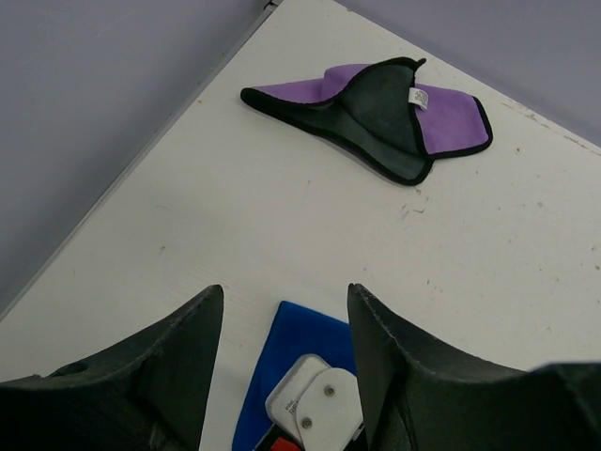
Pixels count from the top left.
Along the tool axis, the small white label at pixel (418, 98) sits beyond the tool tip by 381 millimeters.
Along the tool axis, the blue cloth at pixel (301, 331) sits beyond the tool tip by 92 millimeters.
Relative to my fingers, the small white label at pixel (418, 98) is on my right.
